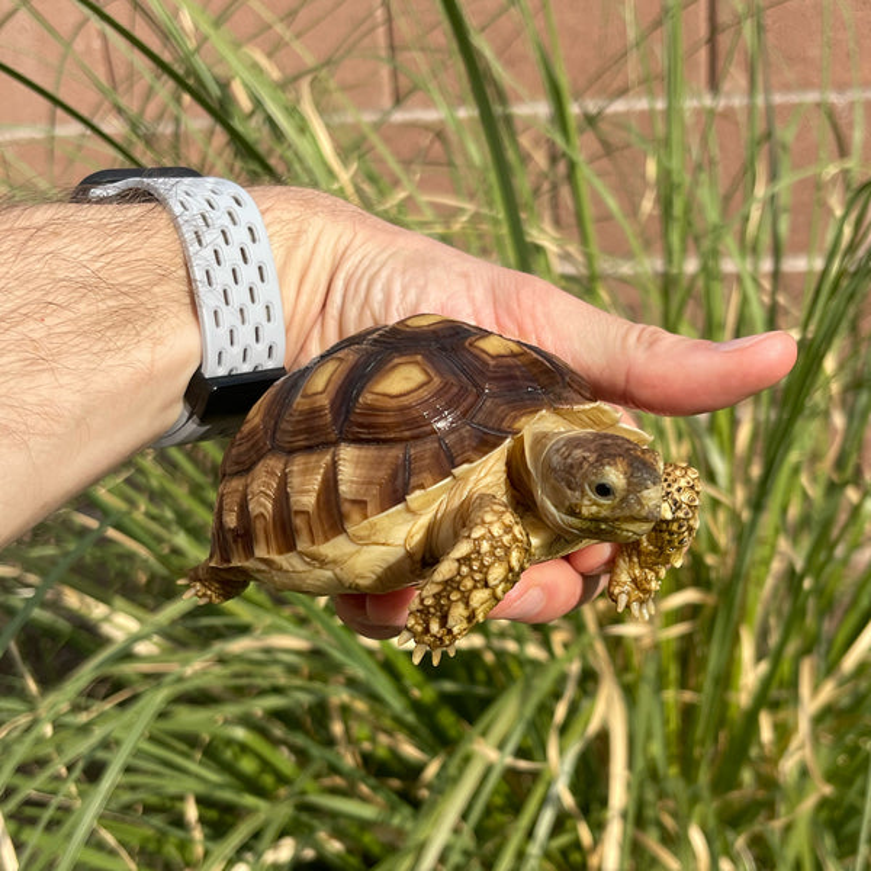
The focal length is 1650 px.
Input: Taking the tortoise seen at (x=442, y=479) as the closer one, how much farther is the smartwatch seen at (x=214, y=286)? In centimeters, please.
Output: ~7.4 centimeters
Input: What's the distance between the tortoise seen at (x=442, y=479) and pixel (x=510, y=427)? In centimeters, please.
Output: ~2.1 centimeters
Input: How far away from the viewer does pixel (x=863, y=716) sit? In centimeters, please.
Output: ~49.5 centimeters
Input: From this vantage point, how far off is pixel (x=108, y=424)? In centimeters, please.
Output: ~42.1 centimeters
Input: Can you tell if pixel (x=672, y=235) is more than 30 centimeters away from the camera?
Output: yes
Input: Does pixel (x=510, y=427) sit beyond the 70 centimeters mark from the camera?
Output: no
